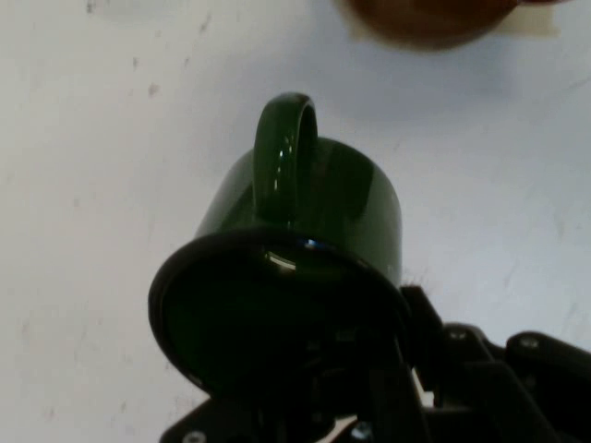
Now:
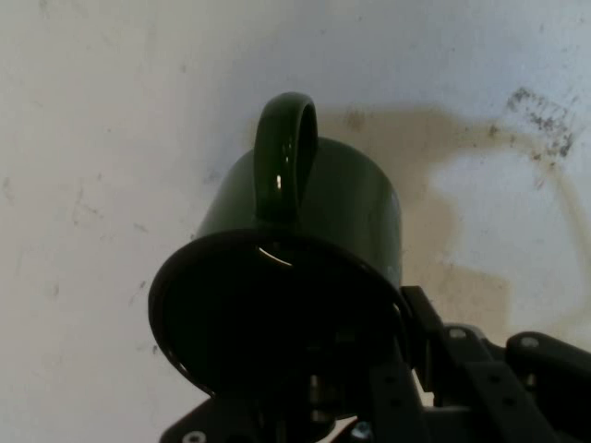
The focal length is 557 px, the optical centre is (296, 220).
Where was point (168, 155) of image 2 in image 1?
hidden
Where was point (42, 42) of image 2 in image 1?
[76, 229]
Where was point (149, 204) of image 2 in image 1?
[138, 344]
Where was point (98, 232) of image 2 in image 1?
[96, 366]
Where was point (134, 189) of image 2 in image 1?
[128, 333]
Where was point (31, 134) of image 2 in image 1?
[56, 292]
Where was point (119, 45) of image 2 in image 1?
[131, 232]
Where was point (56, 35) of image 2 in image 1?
[87, 225]
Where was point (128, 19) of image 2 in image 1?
[139, 216]
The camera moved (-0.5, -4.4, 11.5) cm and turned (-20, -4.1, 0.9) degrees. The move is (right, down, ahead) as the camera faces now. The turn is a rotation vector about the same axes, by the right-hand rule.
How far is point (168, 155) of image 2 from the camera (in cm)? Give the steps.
Same point in image 1: hidden, so can't triangulate
Depth by eye ≈ 28.1 cm
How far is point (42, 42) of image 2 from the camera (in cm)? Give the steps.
Same point in image 1: (76, 229)
Lens distortion: small
With the camera's turn undone = (76, 229) rotated by (20, 4.1, -0.9) degrees = (109, 33)
Shift in x = 109 - 42 = 67 px
Pixels from centre = 109 - 296 = -187 px
Depth = (focal length × move right - pixels from centre × move ahead) / shift = (557 × (-0.5) - (-187) × 11.5) / 67 = (-278.5 - (-2150.5)) / 67 = 1872 / 67 = 27.9 cm
